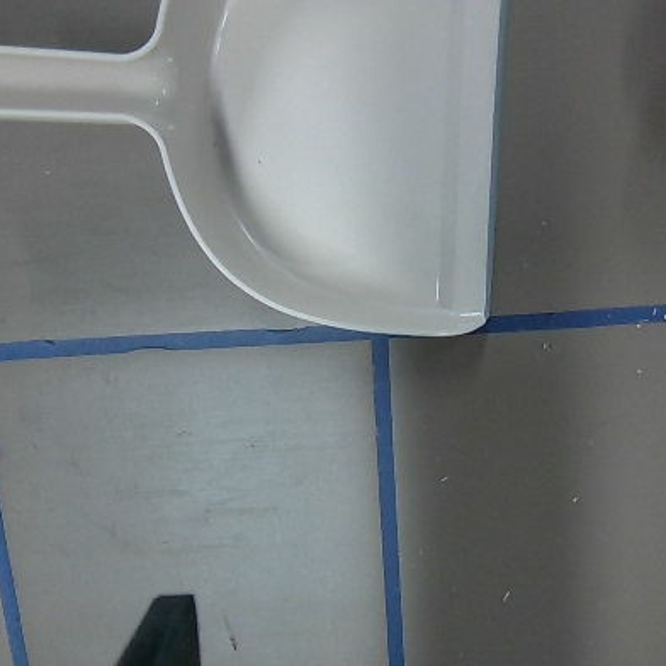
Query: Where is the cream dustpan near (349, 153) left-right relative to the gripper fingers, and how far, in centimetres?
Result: 3.4 cm to the left or so.
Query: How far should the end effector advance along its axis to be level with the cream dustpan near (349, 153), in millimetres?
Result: Approx. 299 mm.
